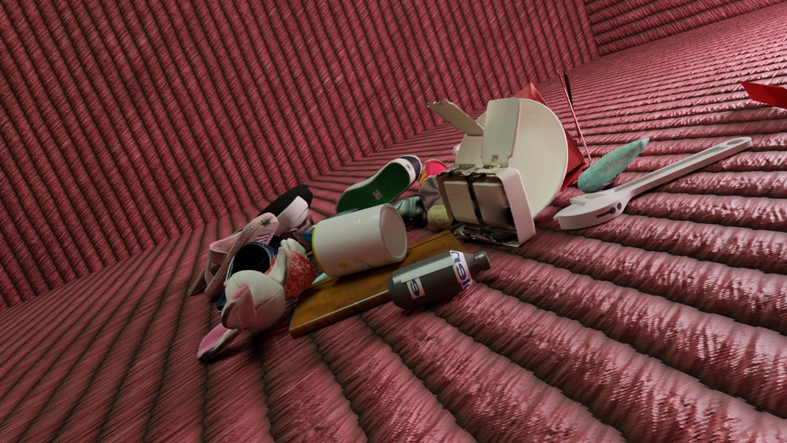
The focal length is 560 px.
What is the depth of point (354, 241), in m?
0.727
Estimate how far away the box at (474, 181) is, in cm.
71.9
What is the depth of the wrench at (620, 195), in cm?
68.8
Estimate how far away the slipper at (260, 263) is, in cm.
90.3
